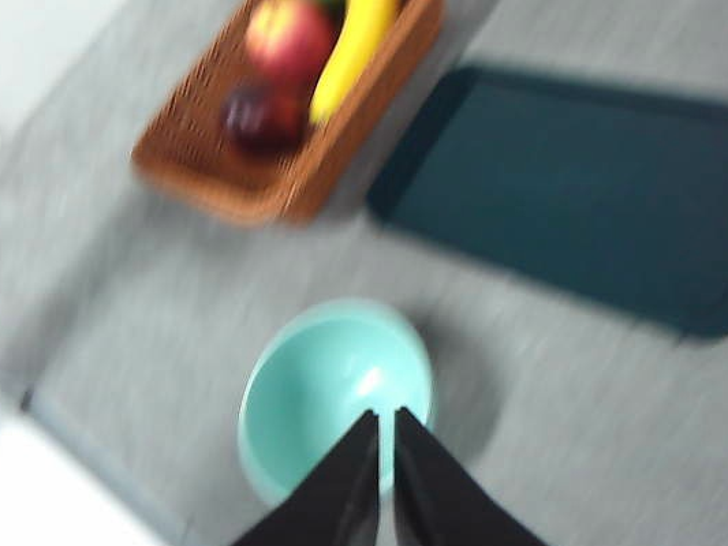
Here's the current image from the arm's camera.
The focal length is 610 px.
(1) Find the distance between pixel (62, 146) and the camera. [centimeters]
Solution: Somewhere near 69.7 cm.
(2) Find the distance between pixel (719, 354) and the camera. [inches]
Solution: The depth is 12.8 in.
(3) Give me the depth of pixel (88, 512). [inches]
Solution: 17.8 in or so.
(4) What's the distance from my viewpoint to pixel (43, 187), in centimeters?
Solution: That's 67.5 cm.
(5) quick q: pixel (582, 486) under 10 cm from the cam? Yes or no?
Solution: No.
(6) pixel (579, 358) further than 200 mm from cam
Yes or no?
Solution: Yes.
